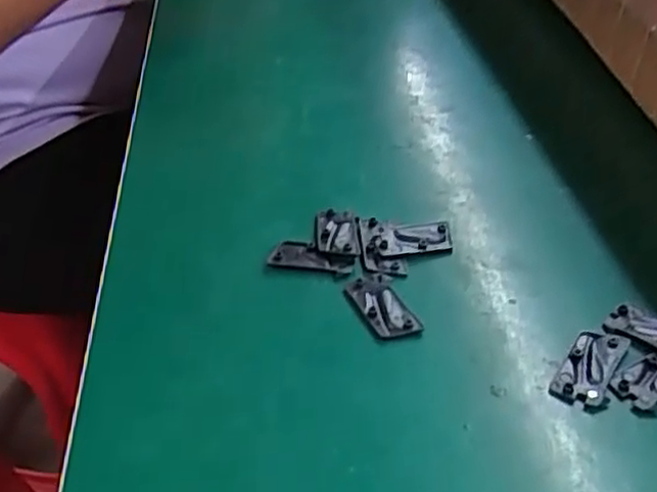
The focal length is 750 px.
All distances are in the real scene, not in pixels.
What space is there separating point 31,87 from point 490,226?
0.406 metres

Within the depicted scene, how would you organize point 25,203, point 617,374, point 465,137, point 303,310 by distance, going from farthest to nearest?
point 25,203, point 465,137, point 303,310, point 617,374

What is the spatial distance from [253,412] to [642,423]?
4.92 inches

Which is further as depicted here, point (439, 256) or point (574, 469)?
point (439, 256)

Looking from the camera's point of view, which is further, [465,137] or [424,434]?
[465,137]

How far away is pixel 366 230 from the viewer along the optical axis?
1.016ft

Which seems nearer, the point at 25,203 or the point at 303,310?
the point at 303,310

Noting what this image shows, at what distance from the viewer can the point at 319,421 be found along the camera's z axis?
0.243 meters

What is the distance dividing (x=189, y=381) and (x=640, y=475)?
0.483 ft

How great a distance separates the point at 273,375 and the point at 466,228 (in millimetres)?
111

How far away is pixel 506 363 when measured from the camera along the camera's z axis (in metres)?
0.258

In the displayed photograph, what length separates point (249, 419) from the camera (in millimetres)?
245

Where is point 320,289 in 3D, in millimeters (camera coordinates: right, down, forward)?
(-3, 17, 289)

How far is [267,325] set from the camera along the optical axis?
27.5cm

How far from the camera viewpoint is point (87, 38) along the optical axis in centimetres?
60.2

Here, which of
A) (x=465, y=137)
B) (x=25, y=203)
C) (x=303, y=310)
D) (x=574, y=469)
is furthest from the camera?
(x=25, y=203)

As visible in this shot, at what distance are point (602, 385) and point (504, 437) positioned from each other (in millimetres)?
41

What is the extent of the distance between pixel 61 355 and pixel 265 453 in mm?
531

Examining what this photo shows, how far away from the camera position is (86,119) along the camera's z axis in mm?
600

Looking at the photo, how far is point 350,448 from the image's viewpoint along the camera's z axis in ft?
0.769

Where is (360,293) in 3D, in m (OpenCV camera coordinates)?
(0.012, 0.018, 0.283)

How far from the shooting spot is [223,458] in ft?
0.774

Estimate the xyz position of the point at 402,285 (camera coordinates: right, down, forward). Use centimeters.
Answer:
(2.8, 1.5, 28.9)
